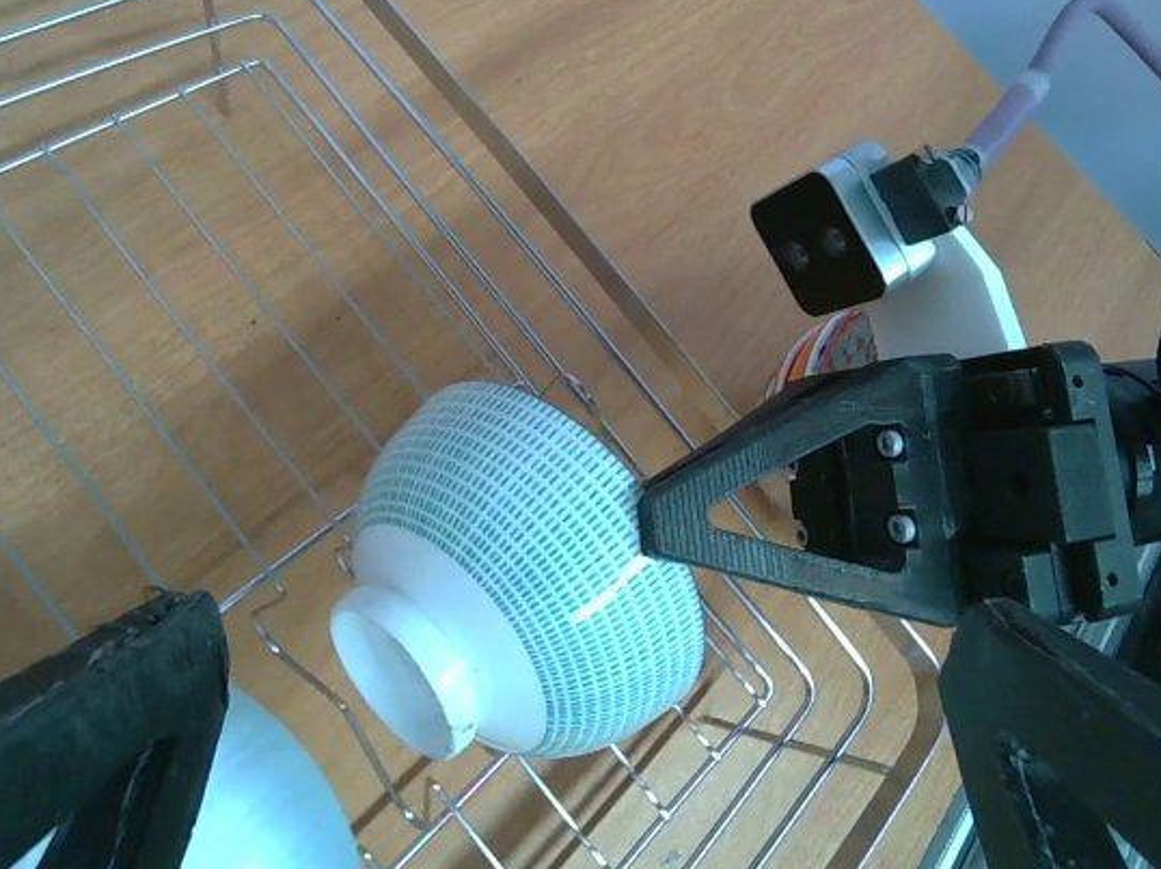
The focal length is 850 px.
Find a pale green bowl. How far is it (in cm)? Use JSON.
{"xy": [531, 557], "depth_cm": 20.2}
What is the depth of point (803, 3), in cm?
57.3
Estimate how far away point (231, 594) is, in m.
0.33
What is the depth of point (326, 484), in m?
0.35
